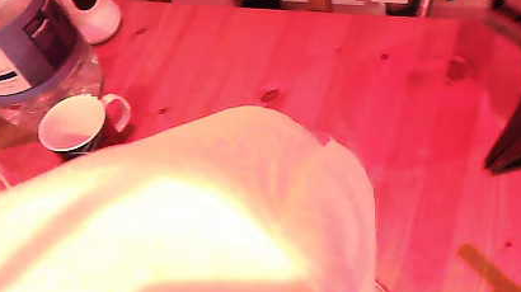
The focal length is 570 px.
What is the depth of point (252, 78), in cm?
76.6
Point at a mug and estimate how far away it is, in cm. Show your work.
Pixel: (76, 126)
Edge pixels: (38, 138), (130, 107)
Size in the image = sqrt((130 - 38)^2 + (138 - 107)^2) = 97 px
Real size ≈ 11.7 cm
Depth = focal length * real size / size in the image = 570 * 11.7 / 97 = 68.8 cm
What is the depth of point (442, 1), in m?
1.733
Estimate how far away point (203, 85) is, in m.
0.776
